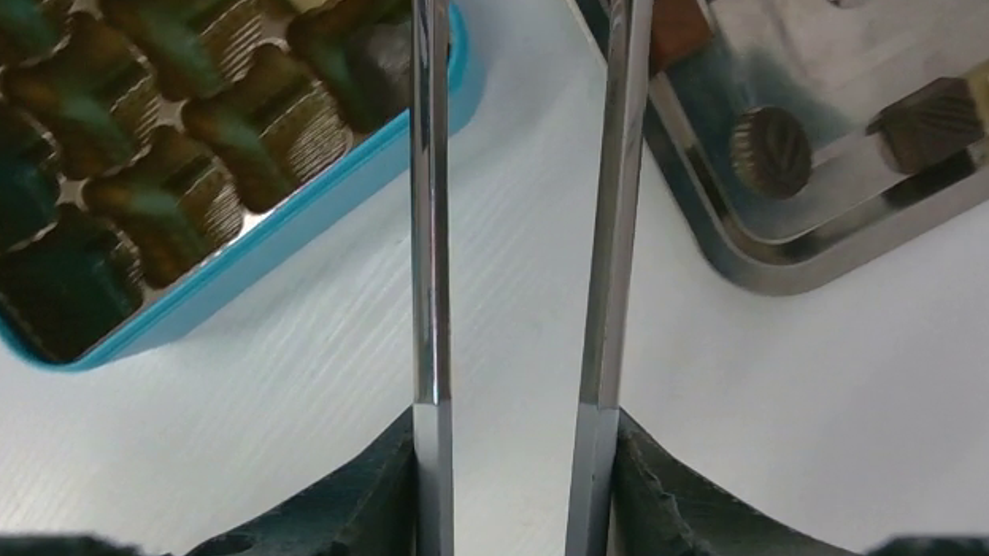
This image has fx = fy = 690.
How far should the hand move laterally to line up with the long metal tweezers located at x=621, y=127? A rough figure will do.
Right by 18mm.
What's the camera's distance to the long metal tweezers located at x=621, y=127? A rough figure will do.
113mm.
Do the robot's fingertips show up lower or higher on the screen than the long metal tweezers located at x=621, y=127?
Lower.
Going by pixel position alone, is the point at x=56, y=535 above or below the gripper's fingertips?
Below.
